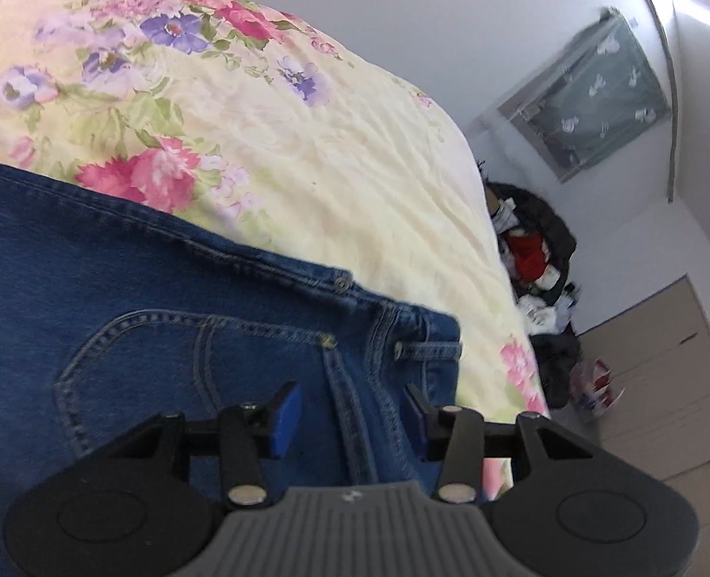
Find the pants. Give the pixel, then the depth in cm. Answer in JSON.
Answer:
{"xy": [176, 329], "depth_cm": 18.1}

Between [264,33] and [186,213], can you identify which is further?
[264,33]

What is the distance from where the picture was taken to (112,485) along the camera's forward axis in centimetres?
4.9

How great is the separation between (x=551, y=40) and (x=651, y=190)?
1518 mm

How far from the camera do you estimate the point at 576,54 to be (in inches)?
52.09

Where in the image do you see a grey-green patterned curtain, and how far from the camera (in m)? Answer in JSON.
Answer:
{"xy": [591, 85], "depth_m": 1.450}

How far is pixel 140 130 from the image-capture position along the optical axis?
0.22 metres

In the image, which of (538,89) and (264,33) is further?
(538,89)

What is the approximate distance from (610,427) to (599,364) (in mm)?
456

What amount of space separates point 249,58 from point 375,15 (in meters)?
1.34

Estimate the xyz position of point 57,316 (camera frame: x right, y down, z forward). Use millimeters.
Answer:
(-158, 12, 141)

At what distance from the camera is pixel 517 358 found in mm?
368

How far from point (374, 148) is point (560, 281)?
6.574 ft

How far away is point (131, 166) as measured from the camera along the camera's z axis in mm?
207

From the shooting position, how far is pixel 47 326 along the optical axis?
13.5 centimetres

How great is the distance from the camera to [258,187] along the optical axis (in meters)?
0.27

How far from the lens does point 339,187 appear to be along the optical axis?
331mm

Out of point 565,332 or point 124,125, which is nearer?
point 124,125

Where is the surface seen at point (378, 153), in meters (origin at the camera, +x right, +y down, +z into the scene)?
(0.029, -0.166, 0.420)
